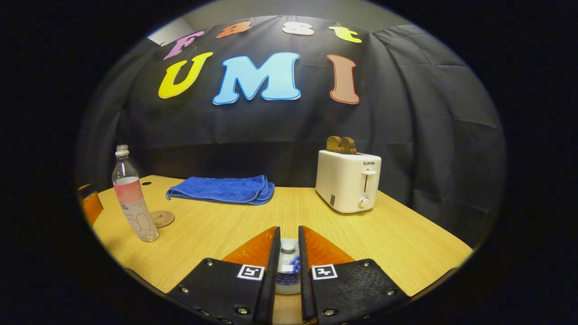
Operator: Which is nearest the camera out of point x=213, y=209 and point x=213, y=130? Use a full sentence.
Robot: Of point x=213, y=209 and point x=213, y=130, the one in front from the camera's view is point x=213, y=209.
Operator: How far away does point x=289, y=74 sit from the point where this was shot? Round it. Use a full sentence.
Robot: The estimated depth of point x=289, y=74 from the camera is 0.48 m.
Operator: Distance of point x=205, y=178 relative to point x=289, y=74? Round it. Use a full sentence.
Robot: Measured point to point, point x=289, y=74 and point x=205, y=178 are 0.58 m apart.
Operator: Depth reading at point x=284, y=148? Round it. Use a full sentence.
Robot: Relative to the camera, point x=284, y=148 sits at a depth of 0.53 m.
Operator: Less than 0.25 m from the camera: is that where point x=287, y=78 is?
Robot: no
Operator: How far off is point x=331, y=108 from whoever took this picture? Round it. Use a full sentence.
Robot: In camera coordinates, point x=331, y=108 has a depth of 0.52 m.
